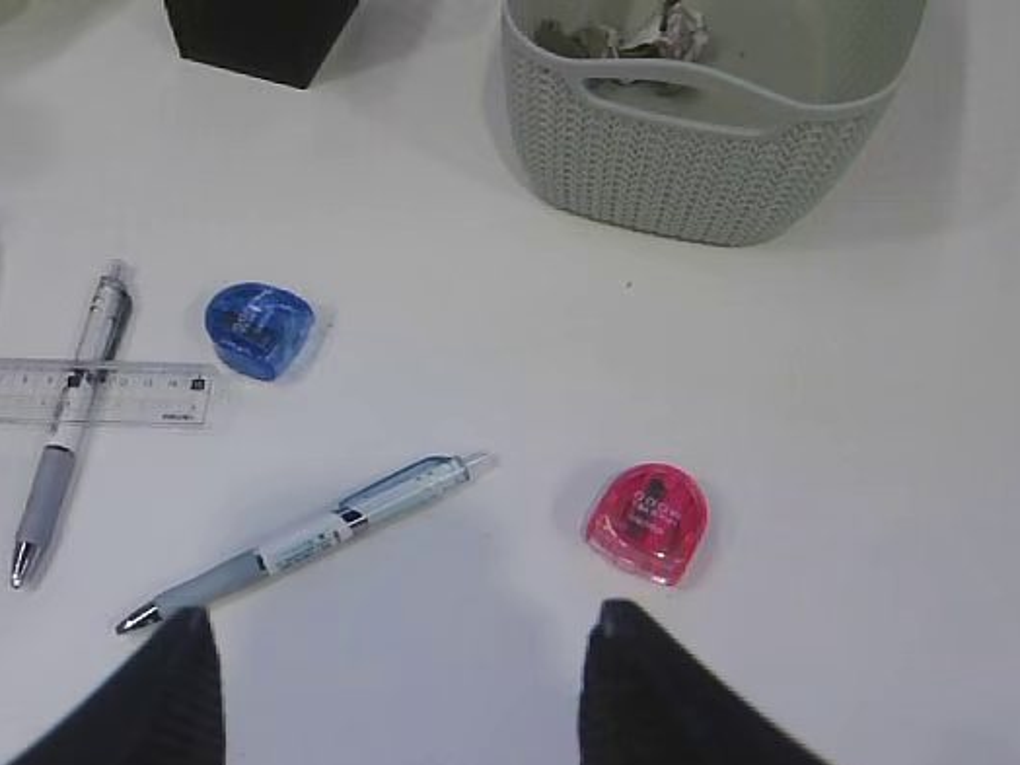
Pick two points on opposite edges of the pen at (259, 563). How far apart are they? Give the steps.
True span: about 14.7 cm
Edge pixels: (121, 633), (481, 453)
Apparent span = sqrt((481 - 121)^2 + (633 - 453)^2) = 402 px
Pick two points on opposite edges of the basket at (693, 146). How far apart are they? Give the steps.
True span: about 13.9 cm
Edge pixels: (507, 123), (878, 123)
Apparent span = 878 - 507 = 371 px
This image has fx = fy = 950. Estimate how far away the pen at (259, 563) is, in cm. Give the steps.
Distance from the camera = focal length * true span / apparent span = 950 * 14.7 / 402 = 34.7 cm
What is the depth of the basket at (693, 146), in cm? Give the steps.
Distance from the camera = focal length * true span / apparent span = 950 * 13.9 / 371 = 35.6 cm
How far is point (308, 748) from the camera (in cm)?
32.2
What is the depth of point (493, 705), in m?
0.325
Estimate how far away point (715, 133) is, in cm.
34.3
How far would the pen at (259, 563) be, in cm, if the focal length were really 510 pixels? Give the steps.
Distance from the camera = focal length * true span / apparent span = 510 * 14.7 / 402 = 18.6 cm
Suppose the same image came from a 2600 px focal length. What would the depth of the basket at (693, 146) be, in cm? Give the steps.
Distance from the camera = focal length * true span / apparent span = 2600 * 13.9 / 371 = 97.4 cm
